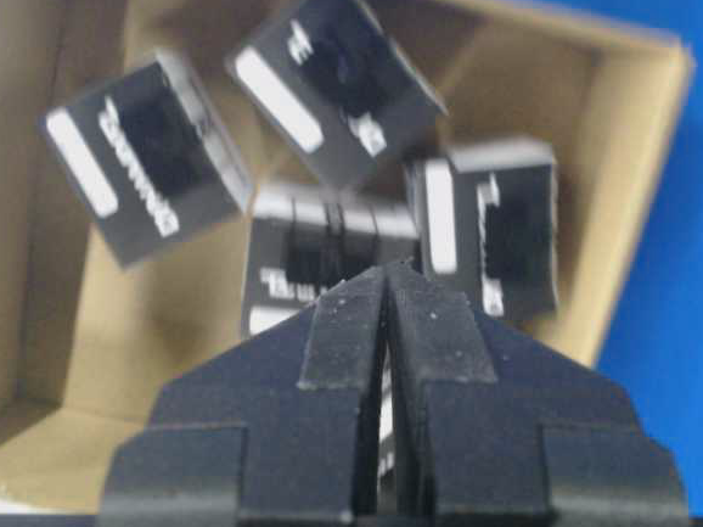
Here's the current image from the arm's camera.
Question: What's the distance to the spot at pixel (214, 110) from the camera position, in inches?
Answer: 12

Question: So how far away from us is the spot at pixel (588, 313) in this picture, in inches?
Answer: 11

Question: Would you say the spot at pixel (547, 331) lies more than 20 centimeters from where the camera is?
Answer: Yes

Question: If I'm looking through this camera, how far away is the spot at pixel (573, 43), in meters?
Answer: 0.31

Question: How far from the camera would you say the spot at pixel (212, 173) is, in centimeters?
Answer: 27

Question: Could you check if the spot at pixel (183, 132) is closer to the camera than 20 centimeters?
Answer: No

